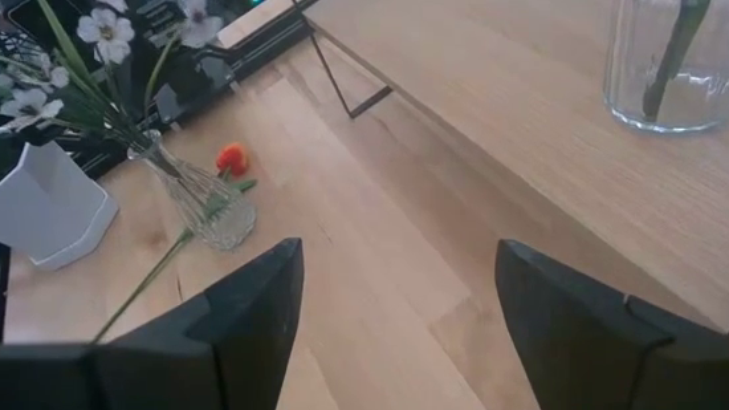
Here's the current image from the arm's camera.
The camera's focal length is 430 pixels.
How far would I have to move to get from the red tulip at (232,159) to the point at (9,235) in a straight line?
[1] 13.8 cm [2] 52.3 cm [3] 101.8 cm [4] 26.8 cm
4
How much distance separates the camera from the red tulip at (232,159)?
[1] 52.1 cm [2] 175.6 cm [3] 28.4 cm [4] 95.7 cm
1
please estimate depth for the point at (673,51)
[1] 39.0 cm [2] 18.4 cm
2
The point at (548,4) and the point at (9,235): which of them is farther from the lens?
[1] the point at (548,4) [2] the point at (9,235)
2
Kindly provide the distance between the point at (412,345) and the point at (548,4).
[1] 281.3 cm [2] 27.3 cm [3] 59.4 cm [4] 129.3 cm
2
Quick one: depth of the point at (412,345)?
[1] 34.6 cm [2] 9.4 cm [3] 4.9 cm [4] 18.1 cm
1
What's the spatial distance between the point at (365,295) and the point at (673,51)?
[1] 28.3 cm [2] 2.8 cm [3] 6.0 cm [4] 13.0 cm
1
